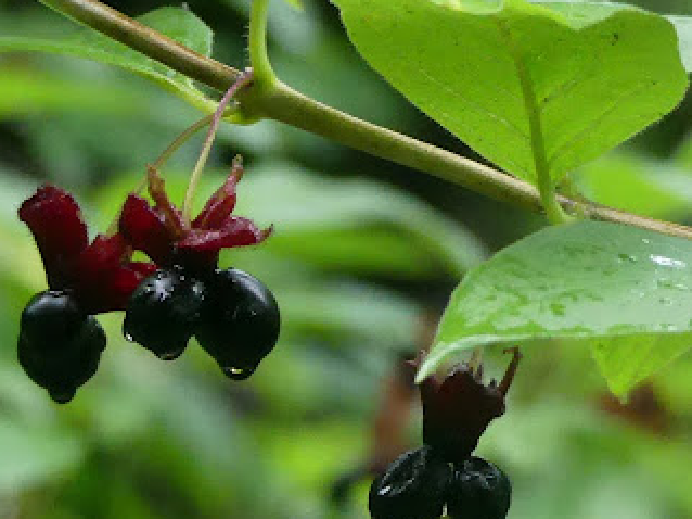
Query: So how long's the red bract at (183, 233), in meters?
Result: 0.013 meters
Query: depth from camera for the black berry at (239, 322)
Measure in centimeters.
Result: 18.3 centimeters
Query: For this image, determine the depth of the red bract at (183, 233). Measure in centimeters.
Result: 18.7 centimeters
